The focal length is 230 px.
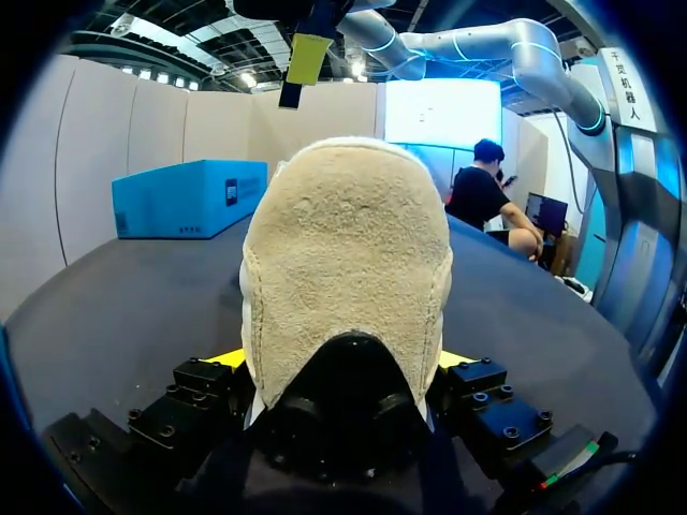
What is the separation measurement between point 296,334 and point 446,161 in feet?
7.495

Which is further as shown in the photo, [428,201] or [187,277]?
[187,277]

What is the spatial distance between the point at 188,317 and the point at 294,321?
0.161 metres

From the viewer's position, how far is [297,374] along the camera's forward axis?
58mm

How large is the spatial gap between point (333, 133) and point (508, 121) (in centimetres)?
195.3

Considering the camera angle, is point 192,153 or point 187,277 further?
point 192,153

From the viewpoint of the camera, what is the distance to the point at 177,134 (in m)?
1.620

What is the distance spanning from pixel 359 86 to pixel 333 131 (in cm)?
58.4

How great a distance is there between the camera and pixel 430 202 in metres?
0.062

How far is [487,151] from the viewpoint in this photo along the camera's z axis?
110.2 centimetres

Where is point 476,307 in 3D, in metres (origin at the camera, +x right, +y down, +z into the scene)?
(0.143, 0.047, 0.208)

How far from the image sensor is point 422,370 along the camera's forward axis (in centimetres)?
6.4

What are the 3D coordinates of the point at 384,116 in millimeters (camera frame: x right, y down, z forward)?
(426, -1449, 1882)

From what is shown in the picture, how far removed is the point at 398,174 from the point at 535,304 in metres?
0.290

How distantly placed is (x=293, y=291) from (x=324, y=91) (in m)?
2.605

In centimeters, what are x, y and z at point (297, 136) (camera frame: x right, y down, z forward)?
(-47.8, -137.7, 217.7)

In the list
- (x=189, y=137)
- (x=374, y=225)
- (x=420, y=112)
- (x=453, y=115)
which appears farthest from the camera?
(x=189, y=137)

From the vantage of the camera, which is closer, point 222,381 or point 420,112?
point 222,381

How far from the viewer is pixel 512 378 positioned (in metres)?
0.116

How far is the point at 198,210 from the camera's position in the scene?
32.9 cm

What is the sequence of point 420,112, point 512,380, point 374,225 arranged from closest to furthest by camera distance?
point 374,225
point 512,380
point 420,112

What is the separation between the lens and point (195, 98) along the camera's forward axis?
5.209 feet

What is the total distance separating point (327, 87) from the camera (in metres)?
1.881
